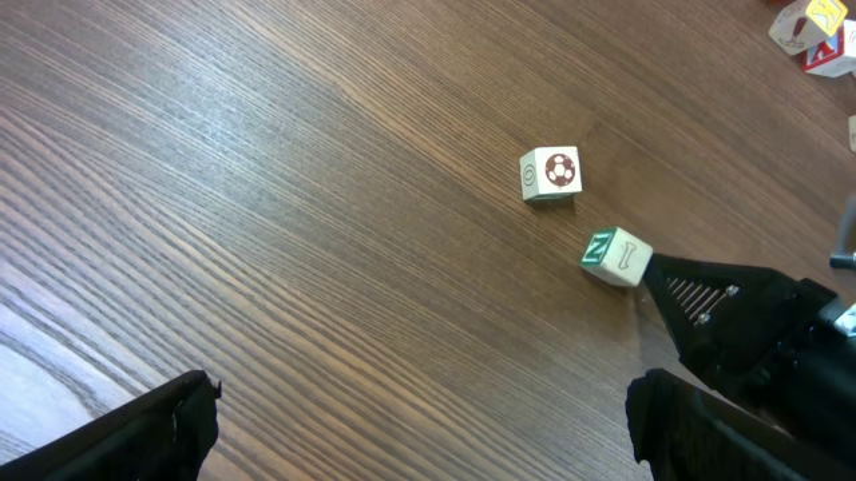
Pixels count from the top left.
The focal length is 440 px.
Question for the scene: gripper goes 30 cm ahead in its facing direction — is the soccer-ball cube near (x=551, y=178) still beyond it? Write 1 for yes and 0 for no. Answer: 0
Tell me the along-axis distance from the gripper's tips to the small green-printed cube near (x=617, y=258). A rough figure will do. Answer: 18 cm
Is the gripper to the left of the soccer-ball cube near (x=551, y=178) in the image? Write 1 for yes and 0 for no. Answer: 1
does the gripper need to shift left to line up with the small green-printed cube near (x=617, y=258)
Write 1 for yes and 0 for no. Answer: 0
